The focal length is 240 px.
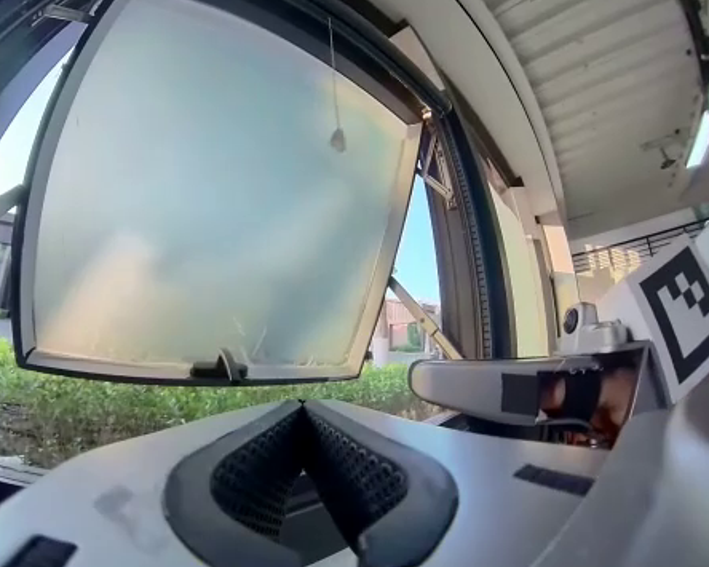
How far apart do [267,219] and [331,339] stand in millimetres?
353

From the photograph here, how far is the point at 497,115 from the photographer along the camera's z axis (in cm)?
137.2

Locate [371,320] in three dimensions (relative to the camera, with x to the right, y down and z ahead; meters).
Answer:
(0.048, 0.102, 0.676)

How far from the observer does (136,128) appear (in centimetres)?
25.6

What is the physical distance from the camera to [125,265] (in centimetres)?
29.3

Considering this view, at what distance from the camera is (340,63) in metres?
0.454

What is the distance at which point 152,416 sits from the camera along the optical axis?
29.23 inches

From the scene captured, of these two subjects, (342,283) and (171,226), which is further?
(342,283)

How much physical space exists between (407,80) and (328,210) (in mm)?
397

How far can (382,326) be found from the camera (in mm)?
686

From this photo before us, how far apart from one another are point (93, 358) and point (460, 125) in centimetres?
100.6

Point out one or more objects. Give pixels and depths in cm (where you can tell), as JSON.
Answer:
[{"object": "thin pull cord", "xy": [331, 59]}, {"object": "small toggle", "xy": [337, 139], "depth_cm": 53.3}]

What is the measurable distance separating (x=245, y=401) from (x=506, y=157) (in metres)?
2.505

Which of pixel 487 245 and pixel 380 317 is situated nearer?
pixel 487 245

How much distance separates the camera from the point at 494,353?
1.486 ft

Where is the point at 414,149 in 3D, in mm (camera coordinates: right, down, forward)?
(183, -381, 653)

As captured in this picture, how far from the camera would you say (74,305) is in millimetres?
235

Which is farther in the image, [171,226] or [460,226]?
[460,226]
